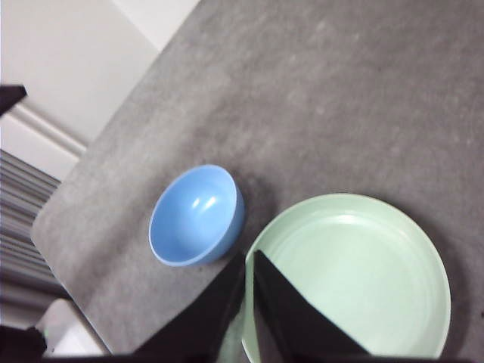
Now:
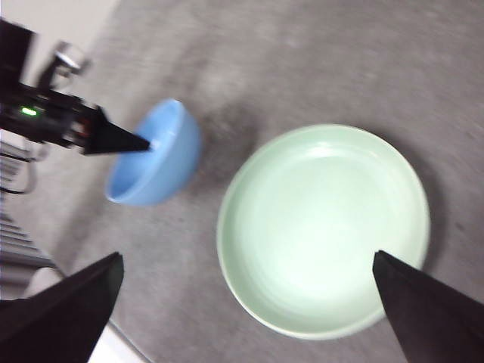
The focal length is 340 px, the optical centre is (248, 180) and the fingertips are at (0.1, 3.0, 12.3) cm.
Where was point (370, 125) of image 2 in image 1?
[394, 198]
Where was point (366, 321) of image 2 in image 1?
out of view
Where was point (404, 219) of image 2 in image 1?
[426, 299]
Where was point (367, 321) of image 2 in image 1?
out of view
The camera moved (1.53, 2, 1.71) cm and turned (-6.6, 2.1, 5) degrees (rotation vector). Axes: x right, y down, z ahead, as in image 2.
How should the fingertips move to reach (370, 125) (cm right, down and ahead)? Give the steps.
Match in image 1: (394, 198)
Lens distortion: small
Without the rotation = (394, 198) rotated by (6.6, -2.1, -5) degrees = (379, 147)
Shift in y = 147 − 125 = 22 px
Pixels from centre = 147 − 180 = -33 px
Depth = (focal length × move down − pixels from centre × move ahead) / shift = (340 × 2 − (-33) × 1.71) / 22 = (680 − (-56.43)) / 22 = 736.43 / 22 = 33.5 cm
Right of the camera = (x − centre x) × depth / focal length = (370 − 248) × 33.5 / 340 = 12.0 cm
Down from the camera = (y − centre y) × depth / focal length = (125 − 180) × 33.5 / 340 = -5.4 cm
Offset = (right, down, depth) − fingertips = (12.0, -5.4, 33.5) − (0.1, 3.0, 12.3) = (11.9, -8.4, 21.2) cm
Would the fingertips close on that exact spot? no
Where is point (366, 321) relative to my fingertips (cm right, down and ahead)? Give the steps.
Match in image 1: out of view, so can't triangulate
Depth by eye ≈ 26.5 cm
Right of the camera = (x − centre x) × depth / focal length = (366 − 248) × 26.5 / 340 = 9.2 cm
Down from the camera = (y − centre y) × depth / focal length = (321 − 180) × 26.5 / 340 = 11.0 cm
Offset = (right, down, depth) − fingertips = (9.2, 11.0, 26.5) − (0.1, 3.0, 12.3) = (9.1, 8.0, 14.2) cm
Would the fingertips close on that exact spot? no
